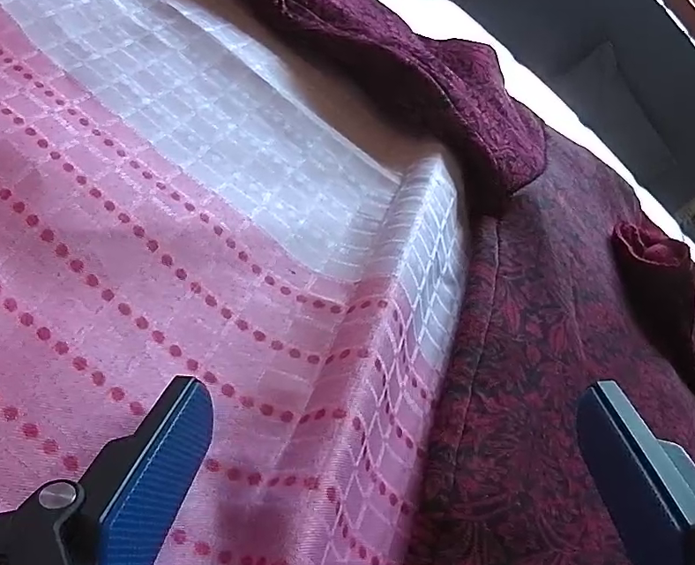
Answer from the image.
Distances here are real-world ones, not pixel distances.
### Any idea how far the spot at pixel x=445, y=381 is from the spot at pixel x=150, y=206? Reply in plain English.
The Euclidean distance from the spot at pixel x=445, y=381 to the spot at pixel x=150, y=206 measures 11.0 centimeters.

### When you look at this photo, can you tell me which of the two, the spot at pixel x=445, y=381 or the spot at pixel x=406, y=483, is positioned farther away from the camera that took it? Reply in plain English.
Between the spot at pixel x=445, y=381 and the spot at pixel x=406, y=483, the greater distance from the camera belongs to the spot at pixel x=445, y=381.

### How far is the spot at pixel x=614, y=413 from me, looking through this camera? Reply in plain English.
From the viewpoint of this photo, the spot at pixel x=614, y=413 is 9.4 centimeters away.

